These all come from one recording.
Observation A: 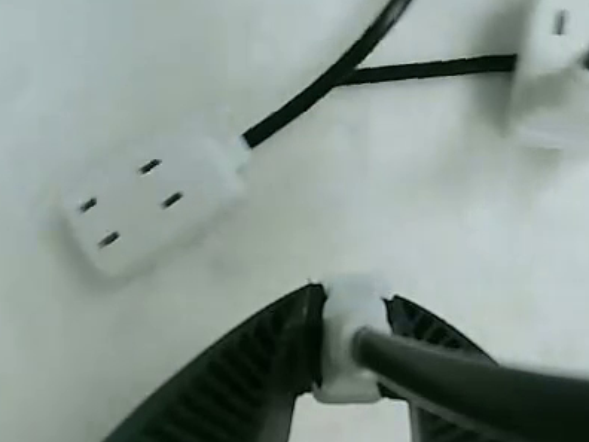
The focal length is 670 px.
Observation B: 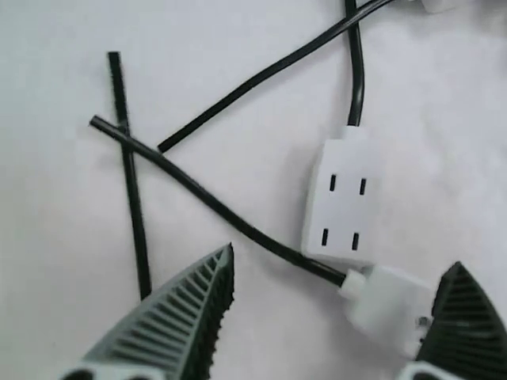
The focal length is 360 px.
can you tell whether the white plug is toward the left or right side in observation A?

left

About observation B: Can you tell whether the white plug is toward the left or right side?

right

